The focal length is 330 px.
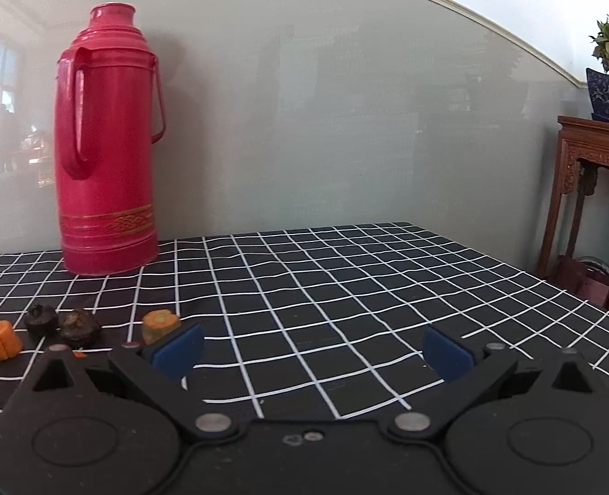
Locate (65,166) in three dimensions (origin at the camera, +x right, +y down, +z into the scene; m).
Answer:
(-0.276, -0.092, 0.308)

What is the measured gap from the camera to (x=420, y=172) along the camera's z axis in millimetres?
696

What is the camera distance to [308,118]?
573 mm

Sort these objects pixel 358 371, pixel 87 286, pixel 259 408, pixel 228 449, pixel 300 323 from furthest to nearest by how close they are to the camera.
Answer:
pixel 87 286 → pixel 300 323 → pixel 358 371 → pixel 259 408 → pixel 228 449

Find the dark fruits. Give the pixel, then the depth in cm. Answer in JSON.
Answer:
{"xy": [79, 326], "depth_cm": 23.4}

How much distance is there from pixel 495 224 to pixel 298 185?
1.994 ft

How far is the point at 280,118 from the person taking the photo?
0.554 metres

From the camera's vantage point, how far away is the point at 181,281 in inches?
14.89

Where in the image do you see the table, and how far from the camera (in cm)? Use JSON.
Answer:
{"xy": [368, 283], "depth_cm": 39.9}

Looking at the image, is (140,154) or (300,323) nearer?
(300,323)

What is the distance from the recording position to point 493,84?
0.712 m

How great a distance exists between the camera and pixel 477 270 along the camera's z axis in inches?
17.46

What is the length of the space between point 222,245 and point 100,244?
192 millimetres

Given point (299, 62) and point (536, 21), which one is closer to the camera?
point (299, 62)

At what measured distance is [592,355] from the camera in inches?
8.82

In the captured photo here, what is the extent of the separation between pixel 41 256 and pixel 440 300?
575mm

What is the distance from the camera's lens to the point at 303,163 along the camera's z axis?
593mm

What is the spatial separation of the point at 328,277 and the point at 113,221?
279 mm

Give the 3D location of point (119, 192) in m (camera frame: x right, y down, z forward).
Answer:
(-0.229, -0.068, 0.369)
